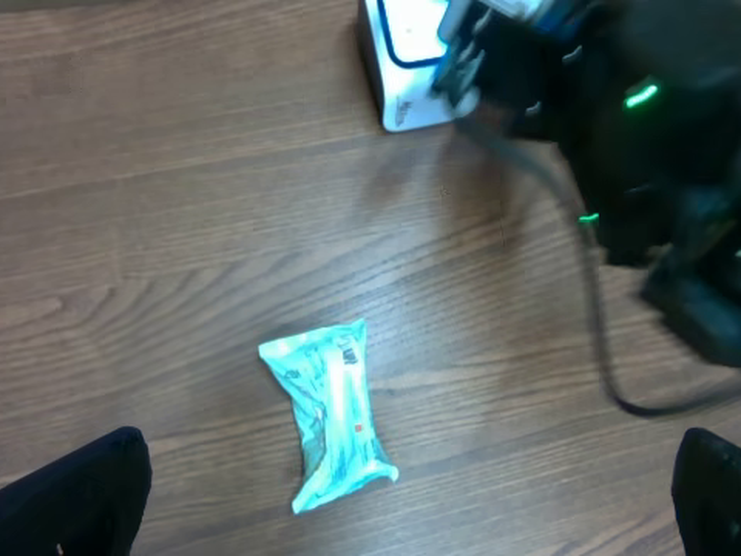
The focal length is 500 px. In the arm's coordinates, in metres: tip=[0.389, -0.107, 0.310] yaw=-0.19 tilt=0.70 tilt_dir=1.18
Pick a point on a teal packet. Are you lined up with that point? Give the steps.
Teal packet: pixel (317, 360)
Where the gripper would land if it went straight down: (338, 409)
Offset right in the image ≈ -0.017 m
Offset up in the image ≈ 0.035 m
Image right, in the arm's axes = (cos(yaw), sin(yaw)) = (cos(-0.19), sin(-0.19)) = (0.982, -0.189)
Image up, in the arm's axes = (-sin(yaw), cos(yaw)) = (0.189, 0.982)
Move = offset right * image right + offset up * image up = -0.017 * (0.982, -0.189) + 0.035 * (0.189, 0.982) = (-0.010, 0.038) m
Target = tip + move = (0.389, -0.107) + (-0.010, 0.038) = (0.379, -0.069) m
Distance to move = sqrt((-0.010)^2 + 0.038^2) = 0.039 m
Lined up (within 0.02 m)? 0.039 >= 0.02, so no
